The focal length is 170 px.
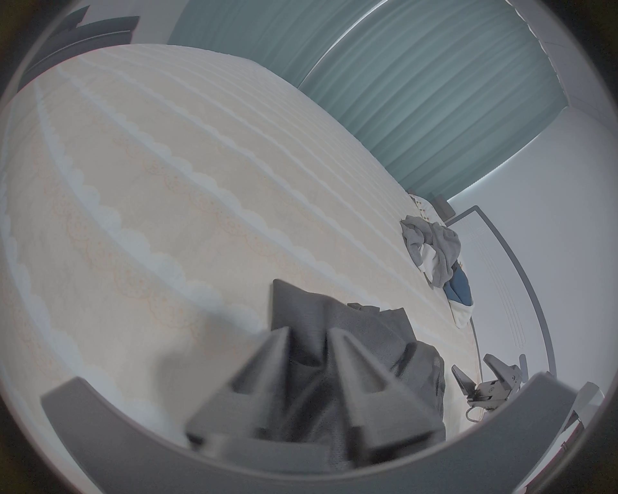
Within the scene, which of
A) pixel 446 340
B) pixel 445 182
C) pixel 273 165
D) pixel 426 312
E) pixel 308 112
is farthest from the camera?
pixel 445 182

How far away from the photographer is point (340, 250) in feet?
0.65

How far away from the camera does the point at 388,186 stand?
2.251 feet

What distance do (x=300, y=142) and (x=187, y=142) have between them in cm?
21.5

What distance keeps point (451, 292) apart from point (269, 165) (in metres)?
0.71

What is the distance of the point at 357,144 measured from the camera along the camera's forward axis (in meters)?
0.85

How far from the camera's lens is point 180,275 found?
0.283 feet

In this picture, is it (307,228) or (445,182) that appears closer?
(307,228)

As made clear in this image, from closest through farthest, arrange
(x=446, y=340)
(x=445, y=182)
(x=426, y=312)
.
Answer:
(x=426, y=312) → (x=446, y=340) → (x=445, y=182)

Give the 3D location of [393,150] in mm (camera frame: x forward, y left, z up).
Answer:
(1209, -732, 825)

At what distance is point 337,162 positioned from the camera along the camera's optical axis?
0.37 m

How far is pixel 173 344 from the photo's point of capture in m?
0.07

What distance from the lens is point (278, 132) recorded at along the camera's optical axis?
0.26 metres

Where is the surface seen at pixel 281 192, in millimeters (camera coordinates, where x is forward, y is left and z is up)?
(180, 29, 61)

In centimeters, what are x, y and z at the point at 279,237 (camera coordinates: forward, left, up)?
(14.9, 2.5, 0.8)

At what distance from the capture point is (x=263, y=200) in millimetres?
158

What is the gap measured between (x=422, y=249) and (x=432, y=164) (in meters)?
1.34

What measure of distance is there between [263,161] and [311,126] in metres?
0.34

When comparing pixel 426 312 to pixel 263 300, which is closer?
pixel 263 300

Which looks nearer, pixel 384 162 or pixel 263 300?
pixel 263 300

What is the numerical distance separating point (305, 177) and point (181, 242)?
185mm

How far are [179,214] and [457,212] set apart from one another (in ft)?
5.99

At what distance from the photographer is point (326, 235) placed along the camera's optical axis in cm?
19.3
